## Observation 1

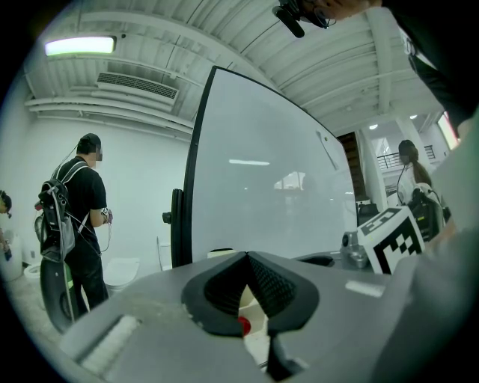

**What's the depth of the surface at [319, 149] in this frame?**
50.7 cm.

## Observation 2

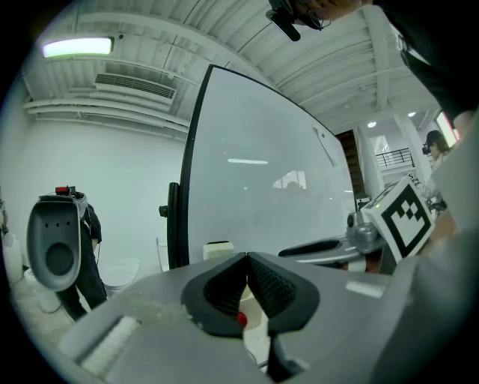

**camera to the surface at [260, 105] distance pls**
37.3 cm.

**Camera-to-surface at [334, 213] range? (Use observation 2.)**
48.2 cm.

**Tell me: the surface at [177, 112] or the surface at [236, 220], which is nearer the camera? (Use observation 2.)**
The surface at [236, 220].

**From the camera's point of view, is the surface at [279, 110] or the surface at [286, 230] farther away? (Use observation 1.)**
The surface at [279, 110].

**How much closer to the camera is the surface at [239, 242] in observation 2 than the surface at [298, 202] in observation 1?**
11.0 cm.

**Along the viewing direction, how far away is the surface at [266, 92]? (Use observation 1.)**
41.0 cm.

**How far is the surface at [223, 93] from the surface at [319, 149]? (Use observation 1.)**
52.3 cm.

